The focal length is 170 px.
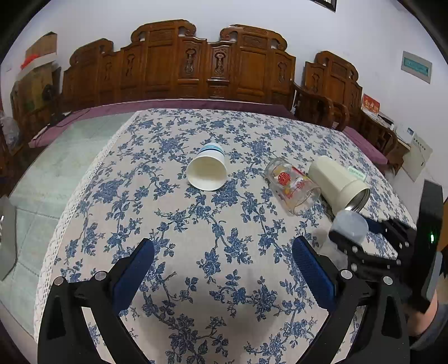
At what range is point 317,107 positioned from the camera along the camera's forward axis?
82.8 cm

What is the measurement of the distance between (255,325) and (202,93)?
1.33m

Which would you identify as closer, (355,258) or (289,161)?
(355,258)

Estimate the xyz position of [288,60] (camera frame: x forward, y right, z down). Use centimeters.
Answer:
(100.9, 51.2, -103.0)

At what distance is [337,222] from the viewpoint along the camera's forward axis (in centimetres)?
18.7

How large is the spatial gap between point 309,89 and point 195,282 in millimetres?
1557

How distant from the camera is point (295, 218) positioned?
289 mm

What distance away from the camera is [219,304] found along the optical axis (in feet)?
0.58

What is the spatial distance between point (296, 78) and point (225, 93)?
0.65m

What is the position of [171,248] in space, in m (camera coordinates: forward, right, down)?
(0.225, -0.074, 0.082)

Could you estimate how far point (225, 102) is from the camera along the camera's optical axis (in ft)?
3.58

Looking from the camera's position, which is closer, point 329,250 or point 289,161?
point 329,250

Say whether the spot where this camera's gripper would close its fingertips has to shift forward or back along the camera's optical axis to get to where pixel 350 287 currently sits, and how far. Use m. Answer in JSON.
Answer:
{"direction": "back", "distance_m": 0.077}

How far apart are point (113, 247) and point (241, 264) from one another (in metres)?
0.19

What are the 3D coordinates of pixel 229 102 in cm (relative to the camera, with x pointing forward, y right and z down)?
(109.8, 3.8, -61.7)

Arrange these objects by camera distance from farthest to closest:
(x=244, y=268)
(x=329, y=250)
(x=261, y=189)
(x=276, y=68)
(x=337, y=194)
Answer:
(x=276, y=68) > (x=261, y=189) > (x=337, y=194) > (x=329, y=250) > (x=244, y=268)

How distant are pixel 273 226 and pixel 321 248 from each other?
3.76 inches

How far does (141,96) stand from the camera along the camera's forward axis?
1090 millimetres

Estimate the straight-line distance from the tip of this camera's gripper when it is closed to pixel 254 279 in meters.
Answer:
0.12

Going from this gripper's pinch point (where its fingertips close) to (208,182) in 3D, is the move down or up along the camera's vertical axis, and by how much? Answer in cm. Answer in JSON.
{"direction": "up", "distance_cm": 5.0}

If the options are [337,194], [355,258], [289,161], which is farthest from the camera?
[289,161]

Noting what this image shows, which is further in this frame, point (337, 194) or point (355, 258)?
point (337, 194)

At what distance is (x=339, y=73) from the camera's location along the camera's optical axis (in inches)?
40.14

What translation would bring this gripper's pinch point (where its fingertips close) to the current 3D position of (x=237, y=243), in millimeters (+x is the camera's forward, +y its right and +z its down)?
(113, 21, 43)

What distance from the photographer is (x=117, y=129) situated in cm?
47.7

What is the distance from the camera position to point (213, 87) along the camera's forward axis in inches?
44.00

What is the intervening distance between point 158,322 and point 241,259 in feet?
0.46
